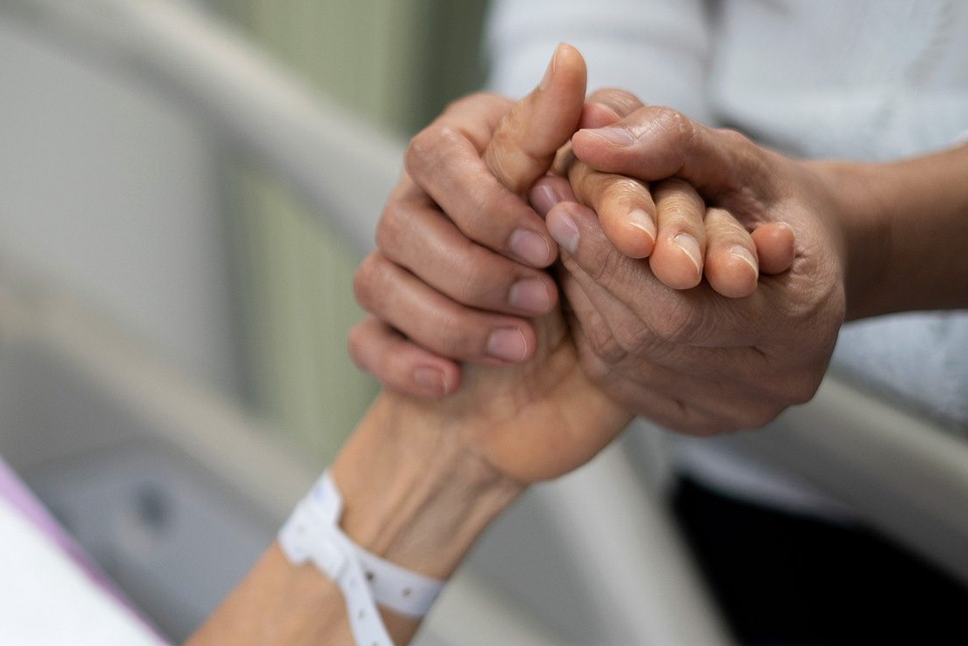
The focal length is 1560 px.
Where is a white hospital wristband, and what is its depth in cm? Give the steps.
Pixel: (378, 568)
Edges: (313, 486), (425, 614)
Size in pixels = √((425 − 313)² + (614 − 486)²) = 170 px
Real size ≈ 5.8 cm
Distance from the camera = focal length × real size / size in pixels = 1560 × 5.8 / 170 = 53.2 cm
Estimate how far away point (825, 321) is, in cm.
44.2
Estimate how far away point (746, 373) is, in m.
0.458
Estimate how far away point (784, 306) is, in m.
0.437
